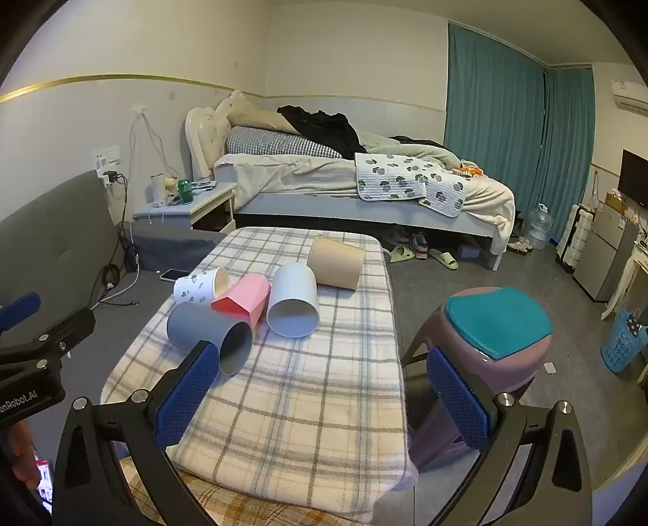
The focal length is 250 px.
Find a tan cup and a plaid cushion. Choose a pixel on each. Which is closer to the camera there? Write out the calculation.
Tan cup: at (334, 261), depth ≈ 40.3 cm
Plaid cushion: at (253, 141), depth ≈ 144.9 cm
Comparison: 40.3 < 144.9
Closer: tan cup
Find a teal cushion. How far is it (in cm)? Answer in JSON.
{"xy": [500, 322], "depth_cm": 42.7}
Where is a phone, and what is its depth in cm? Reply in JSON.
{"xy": [165, 276], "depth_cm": 77.2}
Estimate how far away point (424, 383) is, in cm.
80.3
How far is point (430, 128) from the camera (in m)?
2.31
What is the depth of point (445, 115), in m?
2.19
